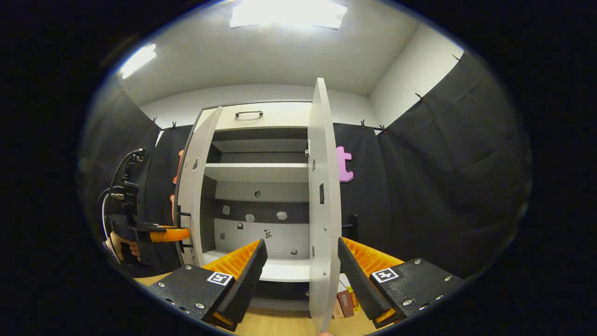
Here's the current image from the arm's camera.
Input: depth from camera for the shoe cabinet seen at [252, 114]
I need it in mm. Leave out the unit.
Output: 215
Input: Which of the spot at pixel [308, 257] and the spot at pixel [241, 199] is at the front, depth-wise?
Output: spot at pixel [308, 257]
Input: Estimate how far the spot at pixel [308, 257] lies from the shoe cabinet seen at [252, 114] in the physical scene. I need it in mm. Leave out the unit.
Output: 303
